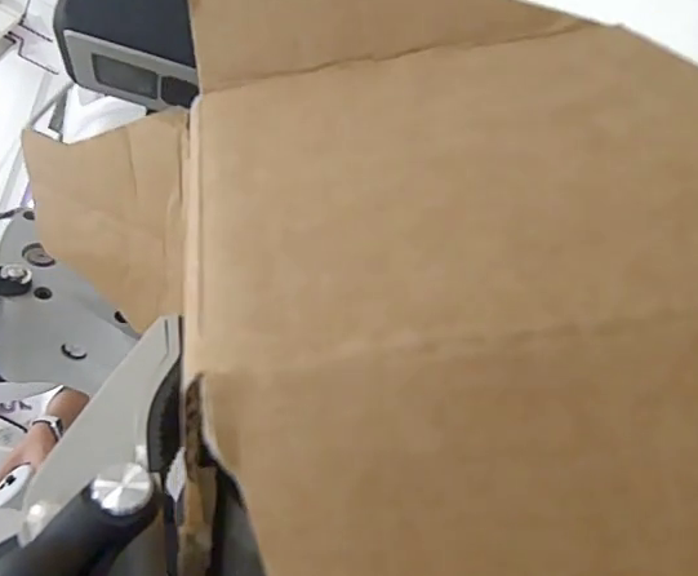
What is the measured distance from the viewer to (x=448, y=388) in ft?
0.209

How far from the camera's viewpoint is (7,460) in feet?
2.661

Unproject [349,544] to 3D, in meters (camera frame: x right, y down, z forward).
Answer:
(0.000, 0.024, 0.058)

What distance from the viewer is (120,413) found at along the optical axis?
9.4 cm

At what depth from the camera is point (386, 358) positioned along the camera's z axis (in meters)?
0.065

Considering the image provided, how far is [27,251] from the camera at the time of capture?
18.1cm

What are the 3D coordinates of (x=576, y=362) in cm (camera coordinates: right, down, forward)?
(2.2, 0.7, 6.6)

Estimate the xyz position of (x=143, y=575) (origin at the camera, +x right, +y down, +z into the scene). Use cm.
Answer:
(-2.7, 3.7, 7.5)

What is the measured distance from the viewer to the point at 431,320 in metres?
0.069

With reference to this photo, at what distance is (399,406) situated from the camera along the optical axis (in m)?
0.063

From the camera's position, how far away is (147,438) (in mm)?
88

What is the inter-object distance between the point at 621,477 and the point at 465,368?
0.055ft

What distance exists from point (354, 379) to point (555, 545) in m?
0.024

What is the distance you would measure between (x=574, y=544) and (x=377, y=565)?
18 millimetres

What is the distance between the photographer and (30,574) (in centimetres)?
6.4

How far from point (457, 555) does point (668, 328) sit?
1.26 inches
